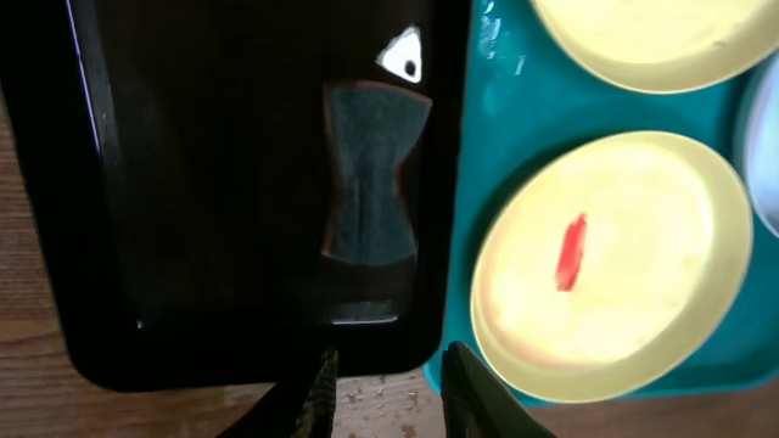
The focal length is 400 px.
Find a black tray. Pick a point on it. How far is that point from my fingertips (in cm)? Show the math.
Where the fingertips would meet: at (387, 360), depth ≈ 9.5 cm
Black tray: at (166, 108), depth ≈ 19.7 cm
Forward = object depth - fingertip depth = 19.7 - 9.5 = 10.2 cm
Right of the fingertips ≈ -11.2 cm
Down from the fingertips ≈ -9.0 cm
Straight-line distance = sqrt(forward^2 + right^2 + down^2) = sqrt(10.2^2 + (-11.2)^2 + (-9.0)^2) = 17.6 cm
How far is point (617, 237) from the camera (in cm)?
25.6
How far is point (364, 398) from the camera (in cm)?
27.2
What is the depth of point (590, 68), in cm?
20.6
